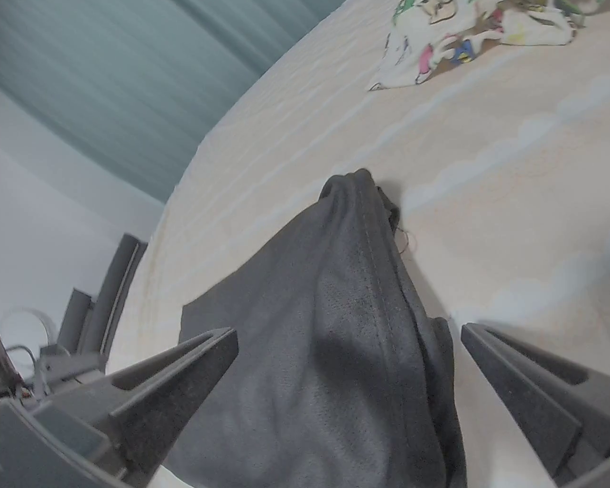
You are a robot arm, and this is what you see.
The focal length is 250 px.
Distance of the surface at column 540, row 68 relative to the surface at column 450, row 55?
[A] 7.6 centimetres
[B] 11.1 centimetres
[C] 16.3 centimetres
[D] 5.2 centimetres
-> [A]
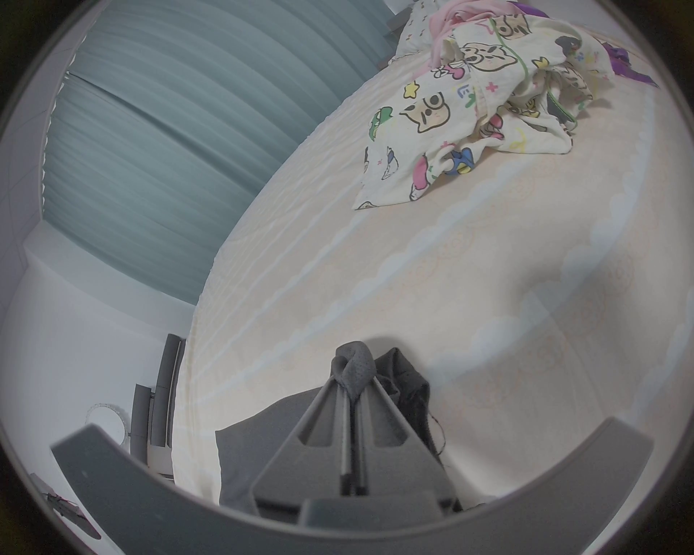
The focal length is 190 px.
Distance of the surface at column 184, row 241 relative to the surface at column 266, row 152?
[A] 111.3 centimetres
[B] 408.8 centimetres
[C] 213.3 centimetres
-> [A]
